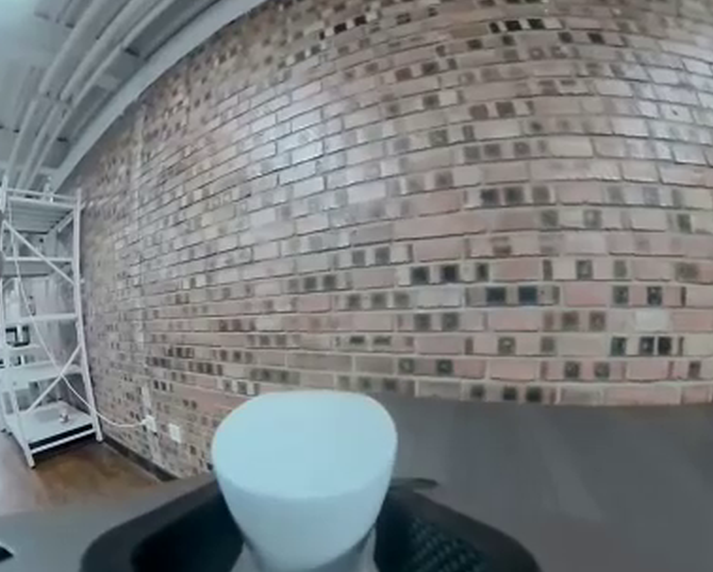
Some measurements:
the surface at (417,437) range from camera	17.1 in.
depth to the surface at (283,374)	35.3 in.
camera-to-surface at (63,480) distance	35.5 in.
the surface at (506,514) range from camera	9.2 in.
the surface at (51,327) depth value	77.0 in.
